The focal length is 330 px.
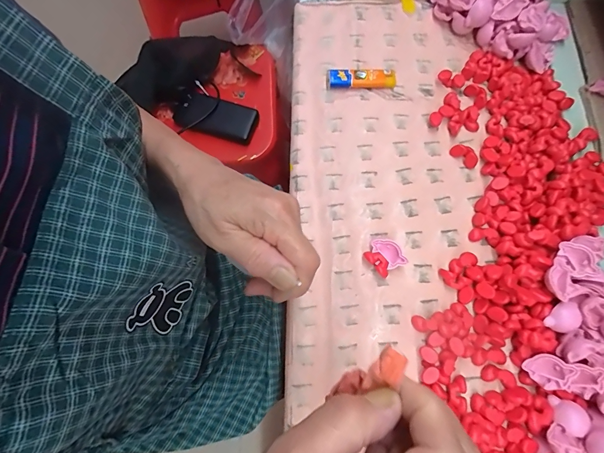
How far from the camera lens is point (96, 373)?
0.700ft

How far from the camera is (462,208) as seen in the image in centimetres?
35.8

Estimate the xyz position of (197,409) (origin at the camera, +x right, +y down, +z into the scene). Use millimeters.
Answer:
(-123, 216, 389)

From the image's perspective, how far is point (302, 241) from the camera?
0.225 meters

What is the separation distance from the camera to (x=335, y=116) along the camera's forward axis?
0.386 meters

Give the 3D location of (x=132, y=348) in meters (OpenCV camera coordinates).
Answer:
(-0.127, 0.091, 0.246)

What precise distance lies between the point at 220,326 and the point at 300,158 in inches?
8.31

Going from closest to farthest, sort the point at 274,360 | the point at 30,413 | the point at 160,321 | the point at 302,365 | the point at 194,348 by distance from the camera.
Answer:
the point at 30,413 < the point at 160,321 < the point at 302,365 < the point at 194,348 < the point at 274,360

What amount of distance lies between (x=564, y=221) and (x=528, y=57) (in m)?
0.211

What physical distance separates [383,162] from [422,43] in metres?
0.181

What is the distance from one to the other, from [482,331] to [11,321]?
353 mm

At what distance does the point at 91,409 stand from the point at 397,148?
0.357 m

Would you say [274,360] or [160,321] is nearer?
[160,321]

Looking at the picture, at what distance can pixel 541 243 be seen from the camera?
12.62 inches

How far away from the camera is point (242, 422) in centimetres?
41.8

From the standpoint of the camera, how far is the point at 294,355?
0.315 meters

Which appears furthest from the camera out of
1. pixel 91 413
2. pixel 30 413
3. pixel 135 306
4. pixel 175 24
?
pixel 175 24

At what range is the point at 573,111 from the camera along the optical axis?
388 millimetres

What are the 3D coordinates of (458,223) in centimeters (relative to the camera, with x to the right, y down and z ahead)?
(16.7, -0.4, 35.2)

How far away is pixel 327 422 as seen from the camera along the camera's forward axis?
0.472ft

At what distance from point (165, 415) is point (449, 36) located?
56.5 cm

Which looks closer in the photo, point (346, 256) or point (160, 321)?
point (160, 321)

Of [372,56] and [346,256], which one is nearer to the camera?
[346,256]
